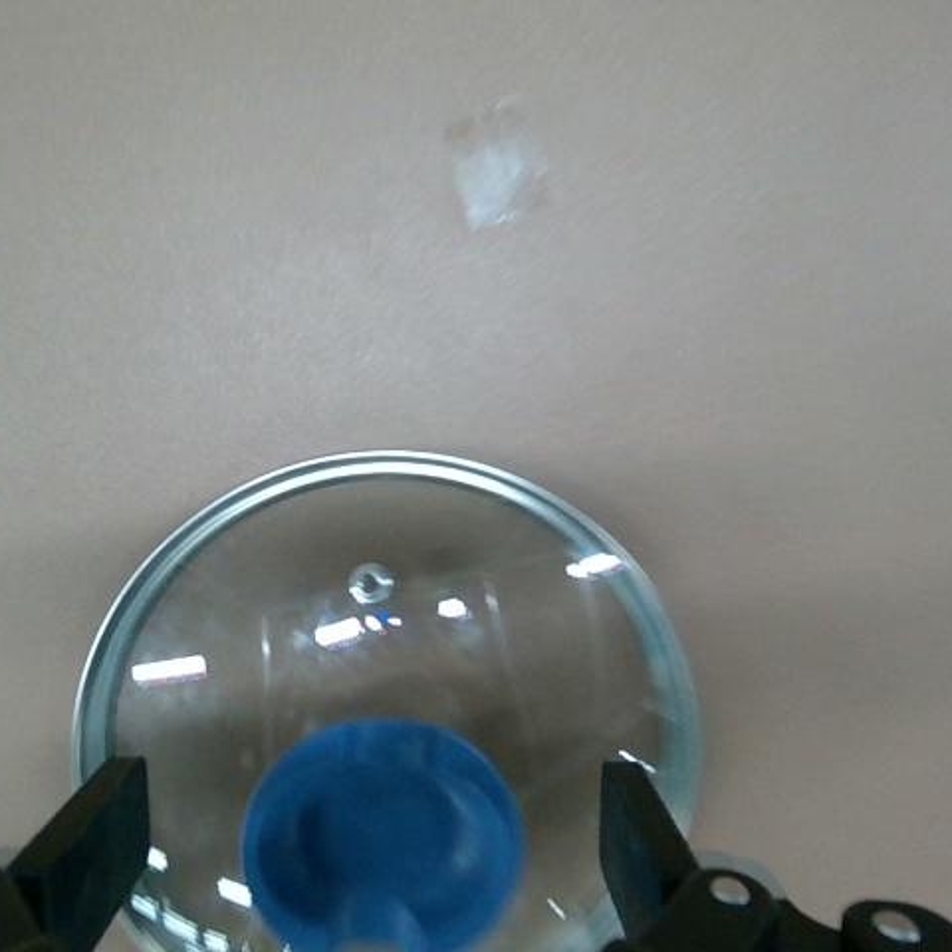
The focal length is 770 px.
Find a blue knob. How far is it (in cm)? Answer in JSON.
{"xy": [379, 833], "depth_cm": 18.0}
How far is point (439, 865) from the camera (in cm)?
17.9
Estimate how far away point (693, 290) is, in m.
0.211
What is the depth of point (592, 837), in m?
0.223
